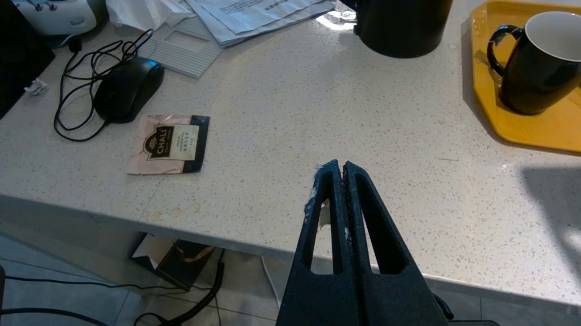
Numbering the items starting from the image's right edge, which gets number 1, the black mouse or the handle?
the handle
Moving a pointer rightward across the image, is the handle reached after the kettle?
yes
